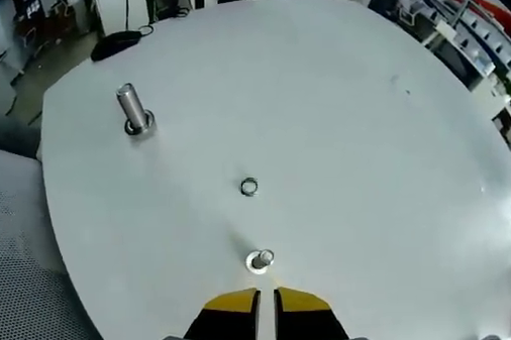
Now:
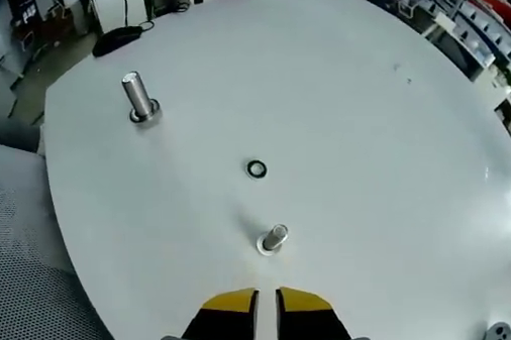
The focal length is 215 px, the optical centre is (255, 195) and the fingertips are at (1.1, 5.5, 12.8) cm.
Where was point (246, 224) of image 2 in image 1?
[237, 242]
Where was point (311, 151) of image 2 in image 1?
[305, 168]
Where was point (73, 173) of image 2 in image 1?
[68, 181]
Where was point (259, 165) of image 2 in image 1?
[252, 183]
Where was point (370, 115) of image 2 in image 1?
[366, 129]
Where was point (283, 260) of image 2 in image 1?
[272, 277]
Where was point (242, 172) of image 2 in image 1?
[235, 189]
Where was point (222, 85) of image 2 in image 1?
[218, 97]
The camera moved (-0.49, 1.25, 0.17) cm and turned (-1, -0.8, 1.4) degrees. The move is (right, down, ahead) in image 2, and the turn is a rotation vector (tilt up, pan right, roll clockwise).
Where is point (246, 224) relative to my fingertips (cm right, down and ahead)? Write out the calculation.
Match in image 1: (237, 242)
Lens distortion: too large to triangulate
Depth by eye ≈ 18.0 cm
Right of the camera = (x − centre x) × depth ÷ focal length = (246 − 255) × 18.0 ÷ 215 = -0.8 cm
Down from the camera = (y − centre y) × depth ÷ focal length = (224 − 195) × 18.0 ÷ 215 = 2.4 cm
From the fingertips = (right, down, depth) − fingertips = (-0.8, 2.4, 18.0) − (1.1, 5.5, 12.8) = (-1.9, -3.1, 5.2) cm
Between the fingers? no
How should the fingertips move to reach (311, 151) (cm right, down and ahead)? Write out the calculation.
Match in image 1: (305, 168)
Lens distortion: too large to triangulate
Depth by eye ≈ 21.1 cm
Right of the camera ≈ 5.7 cm
Down from the camera ≈ -4.4 cm
From the fingertips = (right, down, depth) − fingertips = (5.7, -4.4, 21.1) − (1.1, 5.5, 12.8) = (4.6, -9.9, 8.3) cm
Between the fingers? no
